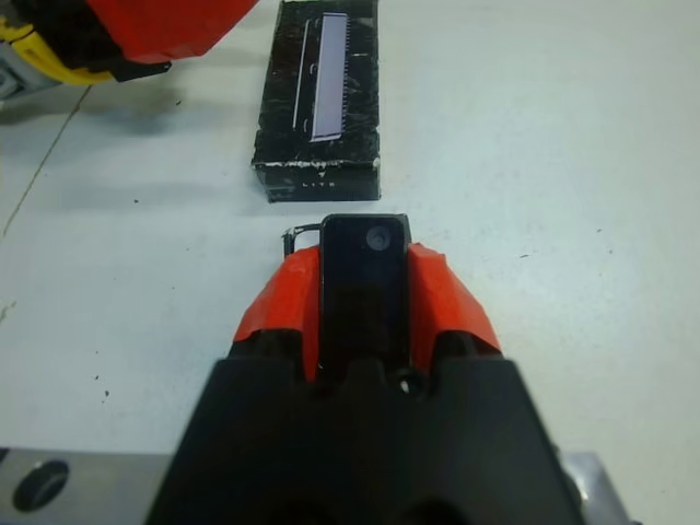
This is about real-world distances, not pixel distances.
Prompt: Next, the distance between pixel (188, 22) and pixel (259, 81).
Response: about 10.0cm

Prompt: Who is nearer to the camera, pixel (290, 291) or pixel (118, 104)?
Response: pixel (290, 291)

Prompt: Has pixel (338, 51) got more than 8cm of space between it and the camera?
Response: yes

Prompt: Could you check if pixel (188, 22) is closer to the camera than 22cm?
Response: yes

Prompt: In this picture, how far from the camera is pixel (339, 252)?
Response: about 11.0cm

